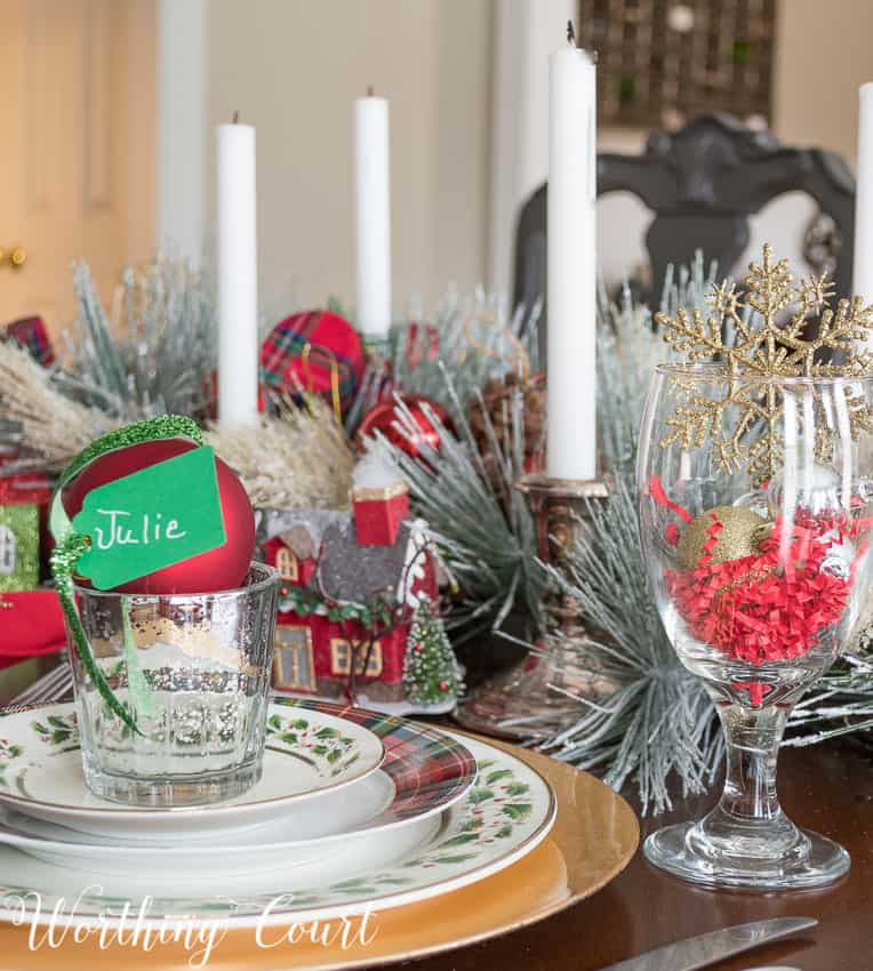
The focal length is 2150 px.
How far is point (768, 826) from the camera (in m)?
0.809
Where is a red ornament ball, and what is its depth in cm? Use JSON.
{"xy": [197, 567], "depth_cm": 75.9}
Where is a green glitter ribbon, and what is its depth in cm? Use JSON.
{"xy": [81, 543], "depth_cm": 74.5}
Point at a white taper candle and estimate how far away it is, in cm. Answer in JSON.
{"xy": [570, 265], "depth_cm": 97.6}
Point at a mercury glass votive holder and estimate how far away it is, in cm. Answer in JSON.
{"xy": [177, 691], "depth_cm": 74.9}
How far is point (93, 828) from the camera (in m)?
0.737
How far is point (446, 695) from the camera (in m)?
0.980
